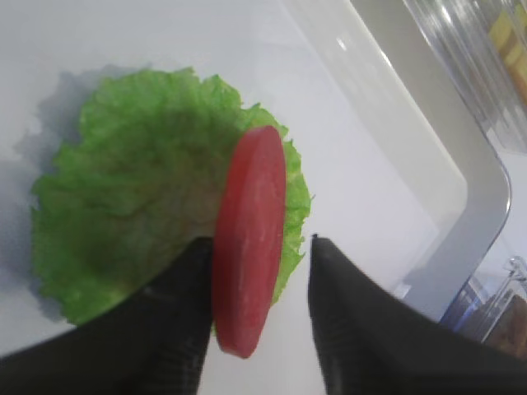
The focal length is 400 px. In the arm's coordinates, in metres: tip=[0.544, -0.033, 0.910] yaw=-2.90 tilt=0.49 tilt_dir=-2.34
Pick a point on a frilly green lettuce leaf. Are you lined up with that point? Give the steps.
Frilly green lettuce leaf: pixel (132, 214)
Where the gripper would land: (209, 227)
Error right in the image ≈ -0.032 m
Error up in the image ≈ 0.008 m
Image right, in the arm's axes = (cos(yaw), sin(yaw)) = (cos(-2.90), sin(-2.90)) = (-0.971, -0.239)
Image up, in the arm's axes = (-sin(yaw), cos(yaw)) = (0.239, -0.971)
Move = error right * image right + error up * image up = -0.032 * (-0.971, -0.239) + 0.008 * (0.239, -0.971) = (0.033, 0.000) m
Target = tip + move = (0.544, -0.033) + (0.033, 0.000) = (0.577, -0.033) m
Distance to move = sqrt(0.033^2 + 0.000^2) = 0.033 m
Lined up (within 0.02 m)? 0.033 >= 0.02, so no
